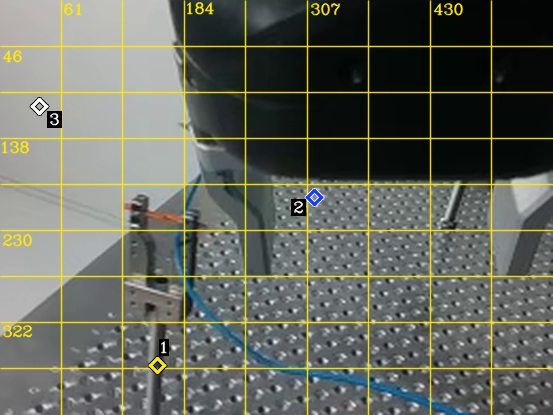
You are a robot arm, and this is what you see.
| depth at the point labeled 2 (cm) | 66 |
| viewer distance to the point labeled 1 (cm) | 36 |
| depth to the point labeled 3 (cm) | 167 |
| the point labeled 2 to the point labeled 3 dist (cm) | 121 |
